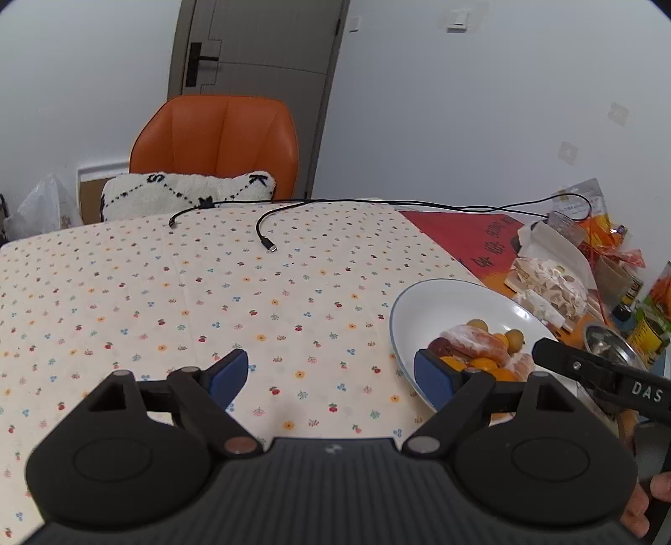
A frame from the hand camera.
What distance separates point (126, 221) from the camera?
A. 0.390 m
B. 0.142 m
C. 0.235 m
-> A. 0.390 m
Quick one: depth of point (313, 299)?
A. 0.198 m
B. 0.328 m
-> B. 0.328 m
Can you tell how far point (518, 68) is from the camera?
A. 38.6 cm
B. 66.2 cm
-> B. 66.2 cm
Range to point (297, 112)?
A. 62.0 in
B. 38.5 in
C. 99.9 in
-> A. 62.0 in
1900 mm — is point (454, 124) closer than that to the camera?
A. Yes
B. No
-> A. Yes
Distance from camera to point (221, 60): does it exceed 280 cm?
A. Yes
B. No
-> B. No
